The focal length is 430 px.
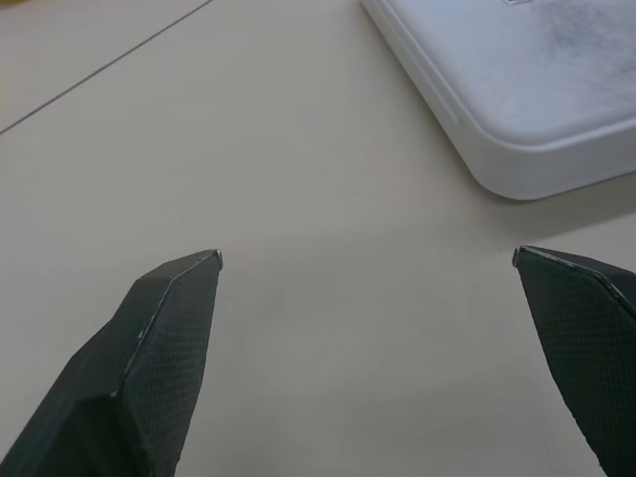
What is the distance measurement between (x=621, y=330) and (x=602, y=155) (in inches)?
3.16

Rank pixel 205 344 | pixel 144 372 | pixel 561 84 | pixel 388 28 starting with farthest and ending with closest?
pixel 388 28 → pixel 561 84 → pixel 205 344 → pixel 144 372

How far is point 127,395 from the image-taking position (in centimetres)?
5.7

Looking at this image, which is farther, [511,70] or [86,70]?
[86,70]

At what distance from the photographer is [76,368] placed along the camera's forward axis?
2.32 inches

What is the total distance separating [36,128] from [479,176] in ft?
0.74

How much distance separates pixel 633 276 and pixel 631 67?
0.09 m

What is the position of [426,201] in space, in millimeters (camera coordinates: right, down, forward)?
(38, -13, 152)

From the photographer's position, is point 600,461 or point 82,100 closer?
point 600,461

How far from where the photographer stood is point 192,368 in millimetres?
80

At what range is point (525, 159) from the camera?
124 mm

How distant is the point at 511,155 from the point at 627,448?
0.08 meters

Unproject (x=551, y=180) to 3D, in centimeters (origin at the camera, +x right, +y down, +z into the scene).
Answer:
(7.2, -1.8, 13.1)

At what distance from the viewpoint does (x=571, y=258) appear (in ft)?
0.28

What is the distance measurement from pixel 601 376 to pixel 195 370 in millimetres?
71

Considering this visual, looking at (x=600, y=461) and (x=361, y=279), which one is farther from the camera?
(x=361, y=279)

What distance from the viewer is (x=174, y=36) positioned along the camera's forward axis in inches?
10.01

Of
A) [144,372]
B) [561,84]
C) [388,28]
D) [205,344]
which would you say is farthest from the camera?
[388,28]

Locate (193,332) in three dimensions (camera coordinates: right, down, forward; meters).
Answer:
(-0.024, 0.018, 0.082)

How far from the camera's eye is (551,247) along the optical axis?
13.2 cm

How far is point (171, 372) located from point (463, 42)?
0.14 m

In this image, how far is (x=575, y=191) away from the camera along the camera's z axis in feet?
0.47

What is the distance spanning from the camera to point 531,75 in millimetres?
133
